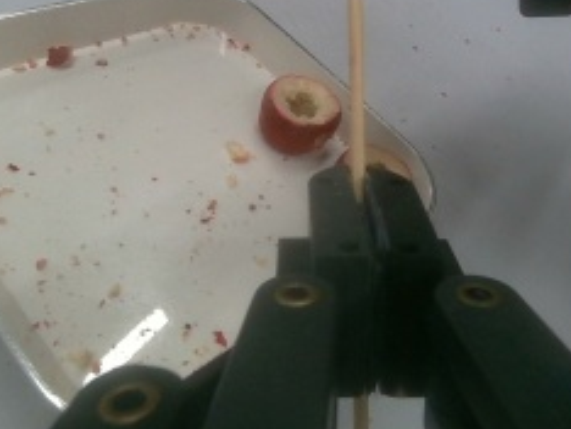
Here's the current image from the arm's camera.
70 millimeters wide hole, the red fruit slice at pixel column 298, row 115 pass or not
Return JSON.
=> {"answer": true}
Which would the camera see as farther away: the red fruit slice at pixel column 298, row 115 or the tray at pixel column 108, row 225? Return JSON.
=> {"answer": "red fruit slice"}
